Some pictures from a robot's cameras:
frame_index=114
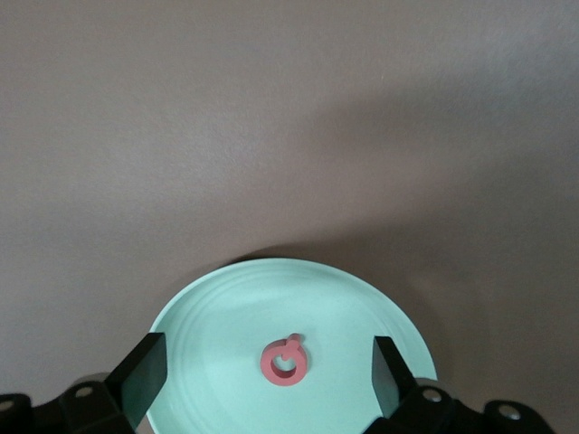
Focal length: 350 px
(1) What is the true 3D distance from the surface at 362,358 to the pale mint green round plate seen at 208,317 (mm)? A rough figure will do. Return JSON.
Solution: {"result_mm": 111}
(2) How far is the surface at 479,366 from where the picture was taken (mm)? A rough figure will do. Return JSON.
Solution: {"result_mm": 240}
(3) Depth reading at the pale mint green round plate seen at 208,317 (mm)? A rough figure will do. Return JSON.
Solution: {"result_mm": 246}
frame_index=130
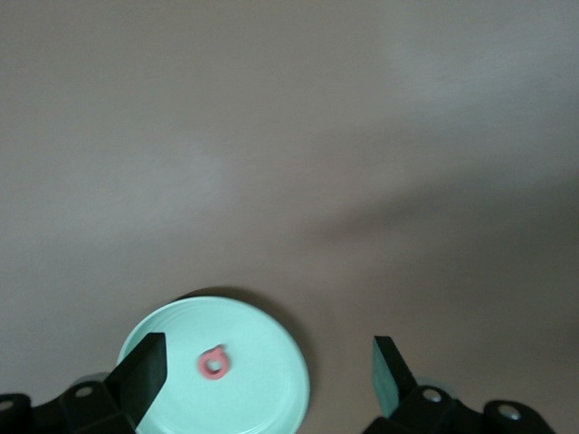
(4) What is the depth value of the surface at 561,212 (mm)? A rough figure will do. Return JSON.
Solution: {"result_mm": 348}
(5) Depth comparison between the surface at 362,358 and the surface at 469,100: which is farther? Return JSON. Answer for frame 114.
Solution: {"result": "surface at 362,358"}
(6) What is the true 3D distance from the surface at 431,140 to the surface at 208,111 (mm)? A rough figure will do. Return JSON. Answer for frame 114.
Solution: {"result_mm": 138}
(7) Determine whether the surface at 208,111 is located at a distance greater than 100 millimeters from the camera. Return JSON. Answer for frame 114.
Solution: {"result": true}
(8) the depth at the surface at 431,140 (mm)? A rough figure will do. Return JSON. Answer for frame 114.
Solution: {"result_mm": 211}
